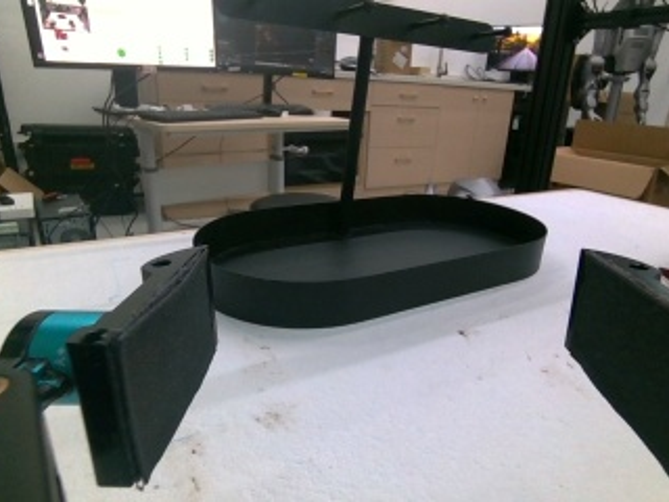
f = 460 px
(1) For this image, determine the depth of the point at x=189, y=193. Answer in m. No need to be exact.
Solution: 2.0 m
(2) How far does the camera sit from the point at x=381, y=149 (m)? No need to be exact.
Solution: 2.7 m
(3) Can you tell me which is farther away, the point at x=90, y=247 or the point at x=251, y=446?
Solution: the point at x=90, y=247
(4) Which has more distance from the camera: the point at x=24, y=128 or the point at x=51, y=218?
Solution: the point at x=24, y=128
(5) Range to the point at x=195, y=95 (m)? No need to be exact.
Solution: 2.5 m
